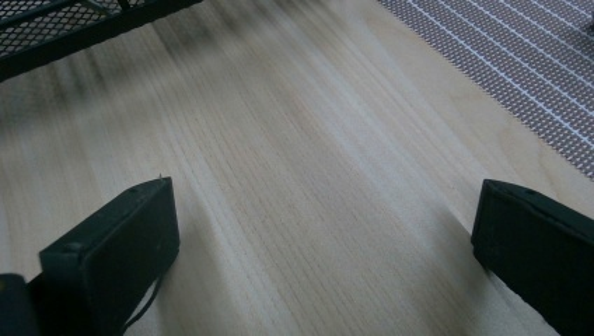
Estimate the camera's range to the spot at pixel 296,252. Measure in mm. 96 mm
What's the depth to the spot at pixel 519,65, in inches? 5.1 in
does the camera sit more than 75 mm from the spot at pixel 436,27 yes
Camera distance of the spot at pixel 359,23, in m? 0.142 m
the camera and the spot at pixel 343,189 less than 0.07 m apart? no
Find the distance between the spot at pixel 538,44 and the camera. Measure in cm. 13.5 cm
